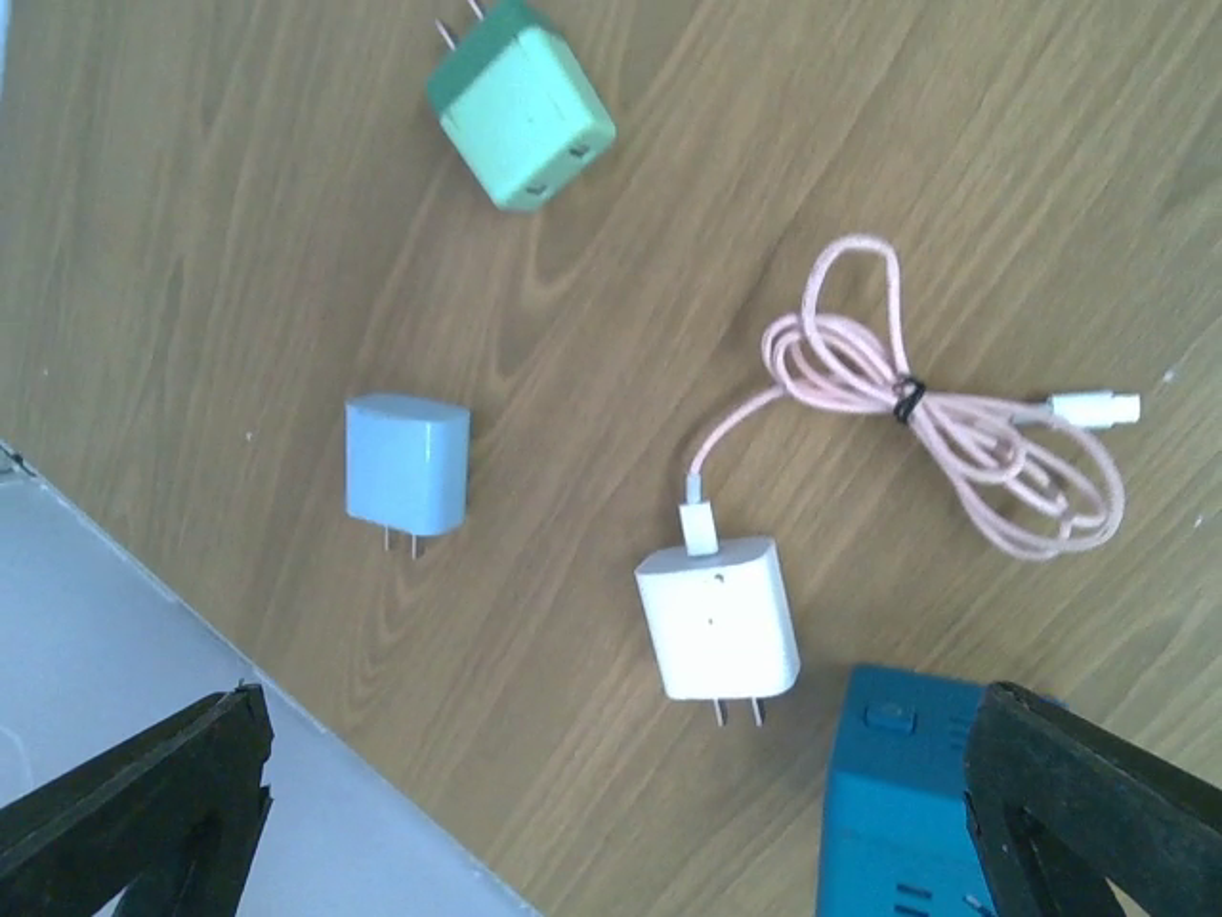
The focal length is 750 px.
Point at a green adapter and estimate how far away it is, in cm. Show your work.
Location: (520, 106)
Edge pixels: (456, 148), (577, 61)
Apparent size = sqrt((577 - 456)**2 + (148 - 61)**2) = 149 px
Real size ~ 4.3 cm
Distance = focal length * real size / apparent size = 750 * 4.3 / 149 = 21.6 cm
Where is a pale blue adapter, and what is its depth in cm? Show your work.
Location: (407, 465)
Edge pixels: (346, 473), (467, 476)
Apparent size = sqrt((467 - 346)**2 + (476 - 473)**2) = 121 px
Real size ~ 4.2 cm
Distance = focal length * real size / apparent size = 750 * 4.2 / 121 = 26.0 cm
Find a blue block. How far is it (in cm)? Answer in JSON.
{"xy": [917, 812], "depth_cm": 17.5}
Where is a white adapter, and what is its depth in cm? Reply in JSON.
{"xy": [718, 621], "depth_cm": 22.2}
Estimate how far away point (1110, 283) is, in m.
0.187
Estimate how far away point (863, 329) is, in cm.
20.2
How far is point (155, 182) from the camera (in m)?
0.314
